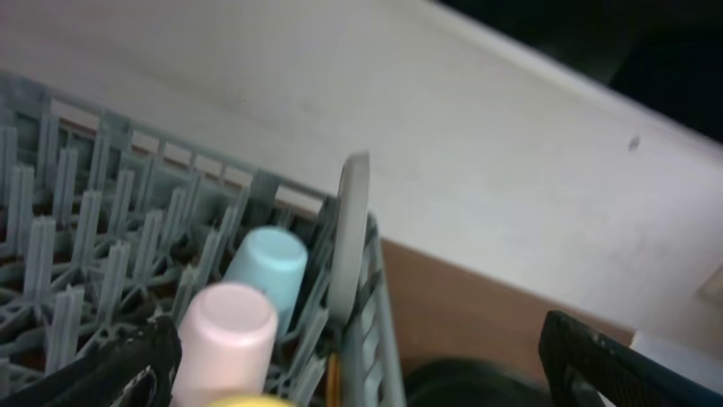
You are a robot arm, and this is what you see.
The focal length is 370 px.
Input: Say how far the tool tip is from the pink cup @ 227,329. Roughly is fine.
Output: Around 15 centimeters, I'd say.
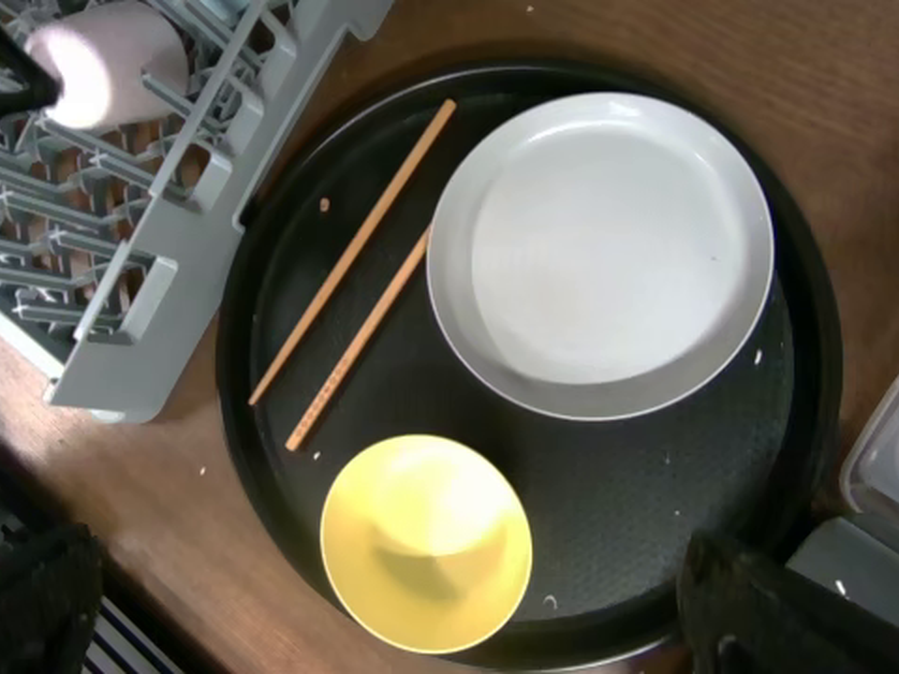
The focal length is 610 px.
Input: Say how far the tool tip is from the yellow bowl @ 426,542. Roughly is fine.
Output: Around 30 centimeters, I'd say.
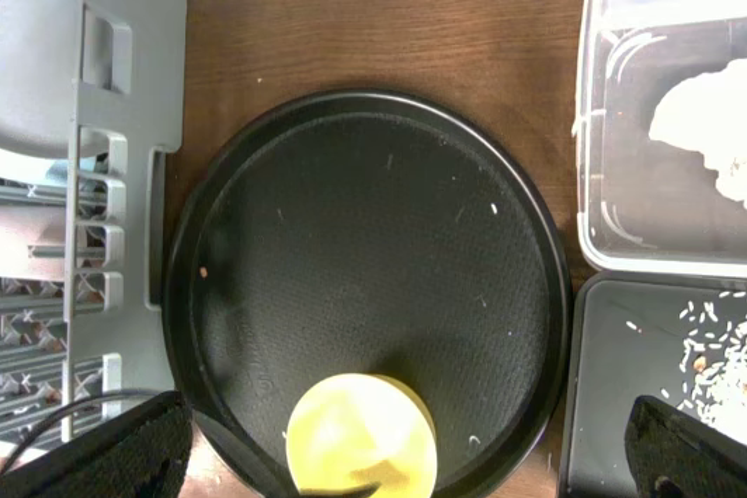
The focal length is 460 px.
Input: Say how far the tool tip is from the yellow bowl @ 361,429. Roughly is fine.
Output: Around 31 centimeters, I'd say.
